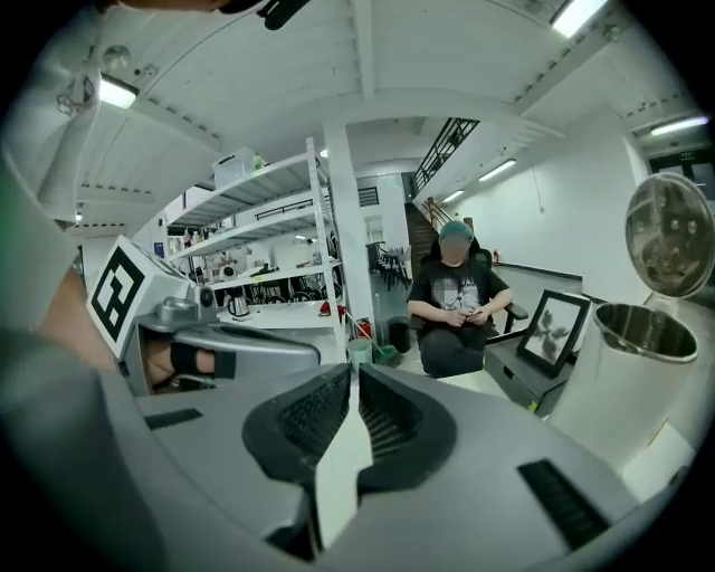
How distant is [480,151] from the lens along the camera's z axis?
2415 millimetres

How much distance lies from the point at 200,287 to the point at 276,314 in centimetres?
161.5

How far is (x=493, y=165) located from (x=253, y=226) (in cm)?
509.8

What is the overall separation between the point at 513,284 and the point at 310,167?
163.19 inches

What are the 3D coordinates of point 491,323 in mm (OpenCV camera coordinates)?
(751, 222, 784)

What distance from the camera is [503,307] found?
77.6 cm

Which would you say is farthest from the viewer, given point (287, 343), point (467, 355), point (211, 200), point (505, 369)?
point (211, 200)

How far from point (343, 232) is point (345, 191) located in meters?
0.412

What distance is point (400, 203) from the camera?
3.350 meters

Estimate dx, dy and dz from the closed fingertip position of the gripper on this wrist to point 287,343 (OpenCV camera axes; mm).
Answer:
(-48, -5, 19)

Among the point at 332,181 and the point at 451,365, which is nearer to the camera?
the point at 451,365

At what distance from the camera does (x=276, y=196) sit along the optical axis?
64.95 inches

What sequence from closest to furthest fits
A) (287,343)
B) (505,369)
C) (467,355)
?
(287,343) → (505,369) → (467,355)

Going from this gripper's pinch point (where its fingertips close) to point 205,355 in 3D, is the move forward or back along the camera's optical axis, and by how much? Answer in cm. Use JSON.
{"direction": "back", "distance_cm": 2.3}

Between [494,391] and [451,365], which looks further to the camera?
[451,365]

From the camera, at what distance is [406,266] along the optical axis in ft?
11.580

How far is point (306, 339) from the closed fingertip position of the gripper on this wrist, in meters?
2.084

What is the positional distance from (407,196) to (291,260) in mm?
6306

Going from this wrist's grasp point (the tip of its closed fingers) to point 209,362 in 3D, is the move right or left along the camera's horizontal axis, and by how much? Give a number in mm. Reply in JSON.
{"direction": "left", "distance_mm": 89}

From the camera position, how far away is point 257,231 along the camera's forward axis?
135.3cm

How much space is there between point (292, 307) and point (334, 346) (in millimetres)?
621

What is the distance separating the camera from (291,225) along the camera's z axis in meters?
1.406

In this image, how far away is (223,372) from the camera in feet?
0.281

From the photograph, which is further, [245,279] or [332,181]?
[332,181]

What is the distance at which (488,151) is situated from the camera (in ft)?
7.711

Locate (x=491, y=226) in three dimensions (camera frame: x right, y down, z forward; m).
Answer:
(3.672, -1.567, 3.760)

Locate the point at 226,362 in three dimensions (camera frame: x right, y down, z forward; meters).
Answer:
(-0.084, 0.051, 0.087)
